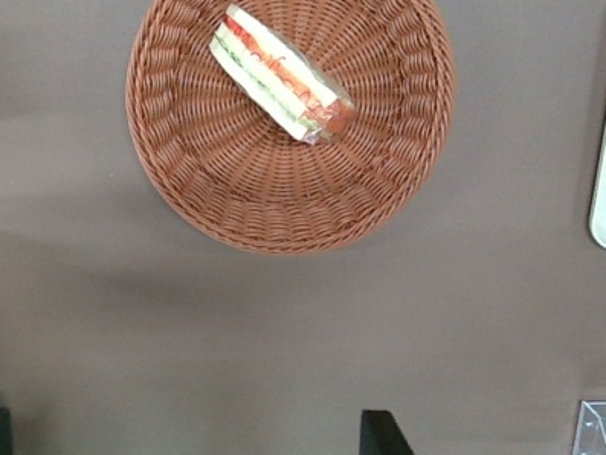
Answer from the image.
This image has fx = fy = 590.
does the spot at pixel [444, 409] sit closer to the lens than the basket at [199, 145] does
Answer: no
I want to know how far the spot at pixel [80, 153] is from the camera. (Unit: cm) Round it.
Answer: 58 cm
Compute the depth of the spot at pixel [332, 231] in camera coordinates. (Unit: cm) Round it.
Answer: 58 cm
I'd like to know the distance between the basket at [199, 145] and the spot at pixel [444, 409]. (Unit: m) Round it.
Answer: 0.42 m
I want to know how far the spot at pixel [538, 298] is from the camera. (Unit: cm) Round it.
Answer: 68 cm
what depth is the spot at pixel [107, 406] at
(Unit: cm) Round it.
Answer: 67 cm
